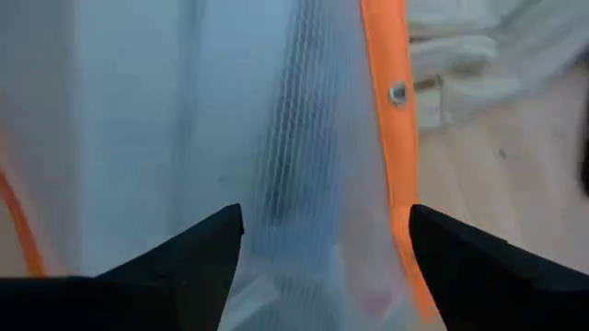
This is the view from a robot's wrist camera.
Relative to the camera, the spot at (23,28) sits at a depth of 0.184 m.
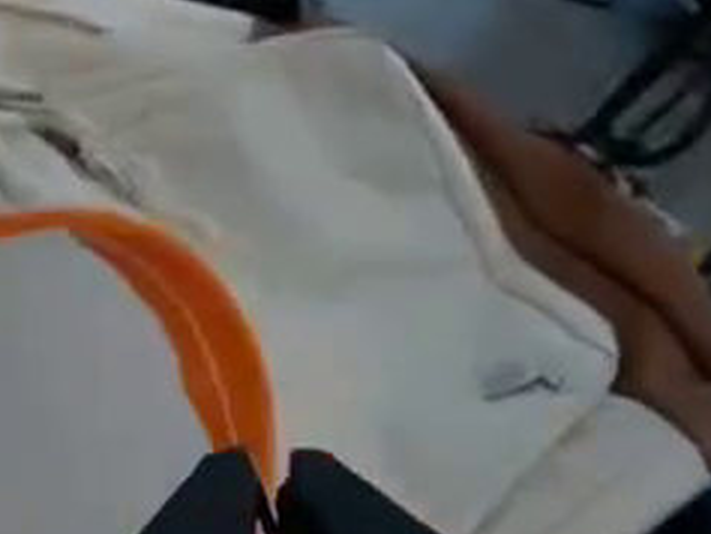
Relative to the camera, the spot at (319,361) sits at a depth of 0.439 m.
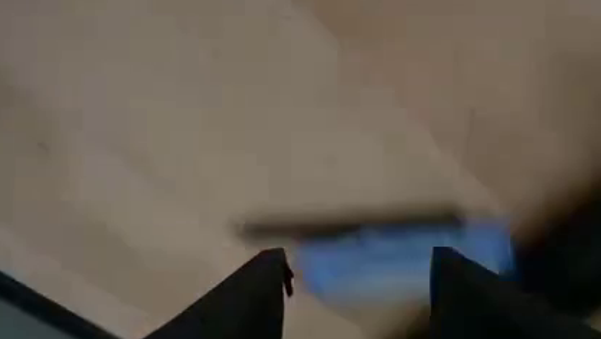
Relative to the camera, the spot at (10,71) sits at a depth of 0.256 m.
